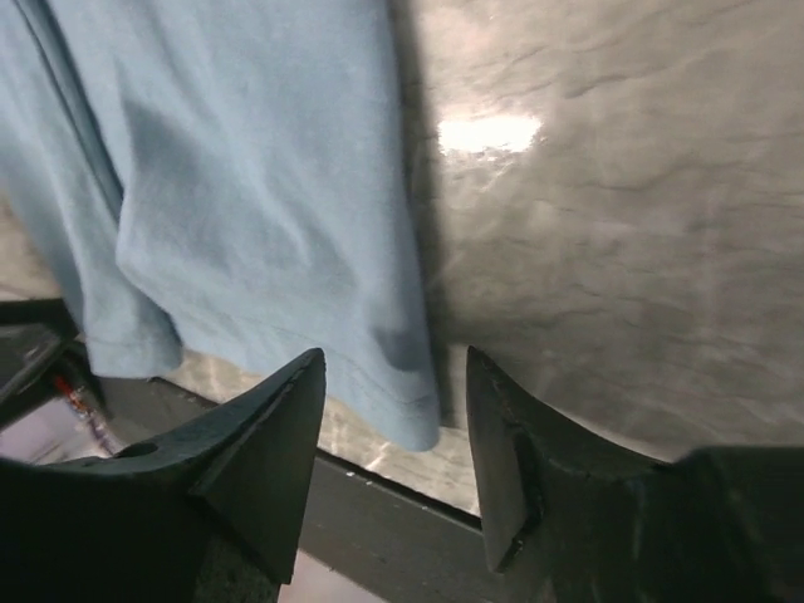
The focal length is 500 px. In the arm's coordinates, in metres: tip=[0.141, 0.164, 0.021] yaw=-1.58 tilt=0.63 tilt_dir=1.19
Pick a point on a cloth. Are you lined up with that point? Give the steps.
Cloth: pixel (202, 153)
Going straight down, the gripper lands at: (409, 346)
Error right in the picture ≈ -0.089 m
Error up in the picture ≈ 0.041 m
Picture right, in the arm's axes = (cos(yaw), sin(yaw)) = (cos(-1.58), sin(-1.58)) = (-0.009, -1.000)
Picture up, in the arm's axes = (-sin(yaw), cos(yaw)) = (1.000, -0.009)
Move = error right × picture right + error up × picture up = -0.089 × (-0.009, -1.000) + 0.041 × (1.000, -0.009) = (0.042, 0.089) m
New position = tip + move = (0.141, 0.164) + (0.042, 0.089) = (0.183, 0.253) m
Distance to move = √(0.042² + 0.089²) = 0.098 m
Lined up (within 0.02 m)? 0.098 ≥ 0.02, so no
